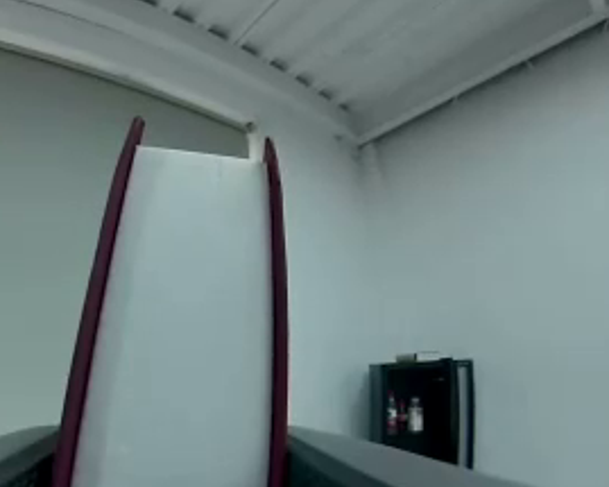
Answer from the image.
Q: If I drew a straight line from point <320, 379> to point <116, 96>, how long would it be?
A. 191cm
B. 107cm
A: A
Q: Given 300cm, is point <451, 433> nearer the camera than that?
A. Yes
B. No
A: A
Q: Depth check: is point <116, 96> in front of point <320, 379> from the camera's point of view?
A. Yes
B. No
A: A
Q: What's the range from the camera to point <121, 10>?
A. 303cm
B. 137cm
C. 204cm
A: B
